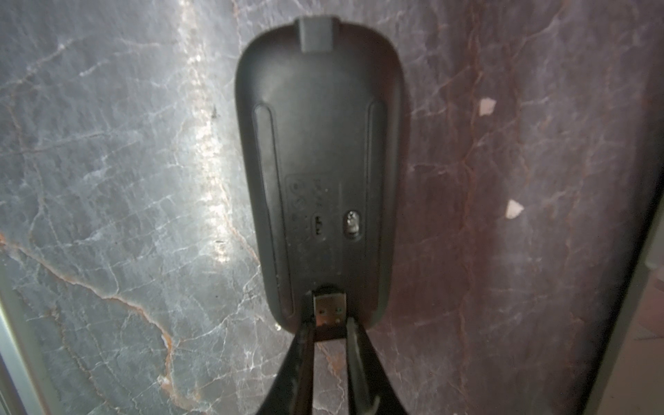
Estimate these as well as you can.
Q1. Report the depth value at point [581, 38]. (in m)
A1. That's 0.094 meters.

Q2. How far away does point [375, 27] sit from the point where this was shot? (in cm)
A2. Estimated at 8.8 centimeters.

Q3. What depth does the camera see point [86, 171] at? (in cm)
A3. Approximately 9.4 centimeters.

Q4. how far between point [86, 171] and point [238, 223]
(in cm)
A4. The distance is about 6.2 centimeters.

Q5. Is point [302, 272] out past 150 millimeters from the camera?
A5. no

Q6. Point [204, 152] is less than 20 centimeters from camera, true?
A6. yes

